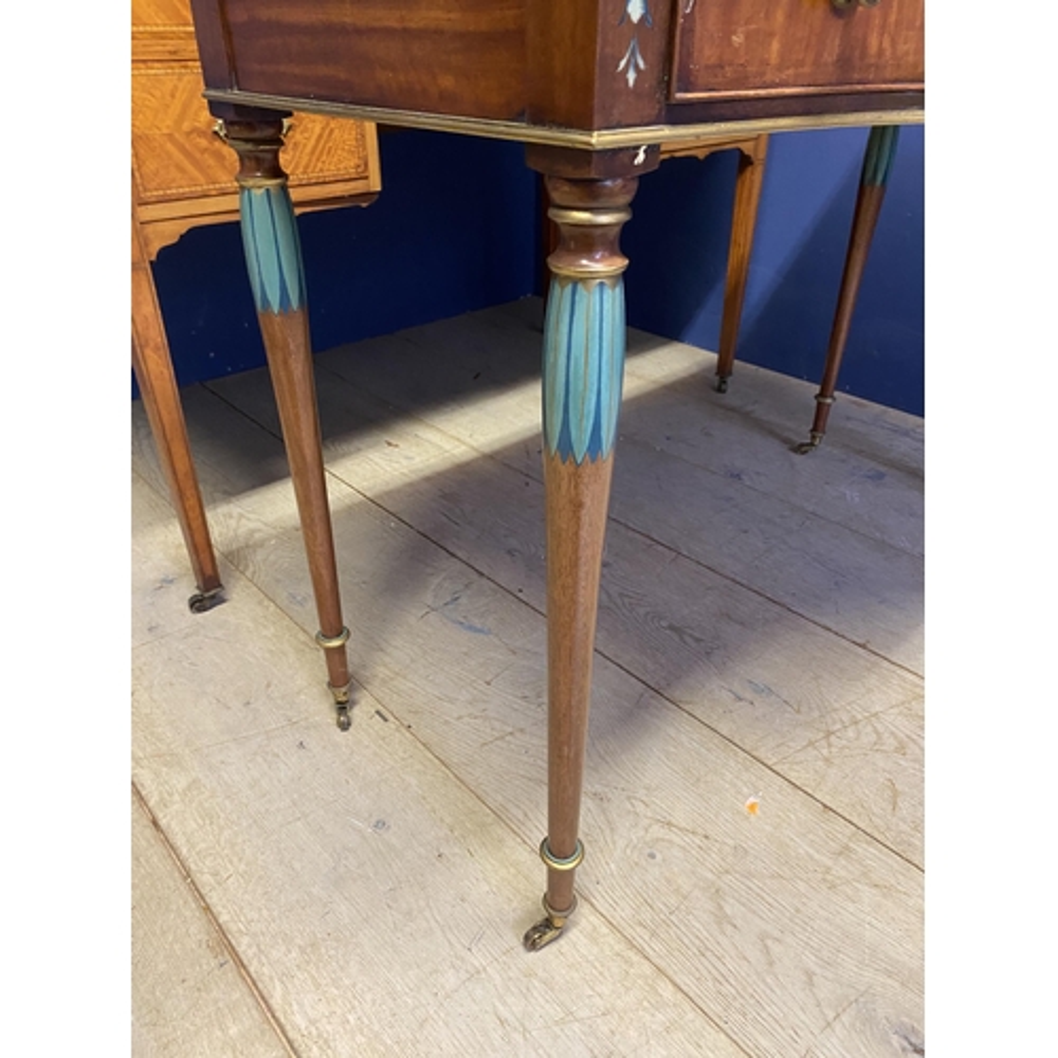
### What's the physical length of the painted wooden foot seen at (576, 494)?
0.540 metres

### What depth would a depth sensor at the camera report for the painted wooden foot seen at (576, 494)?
0.928 metres

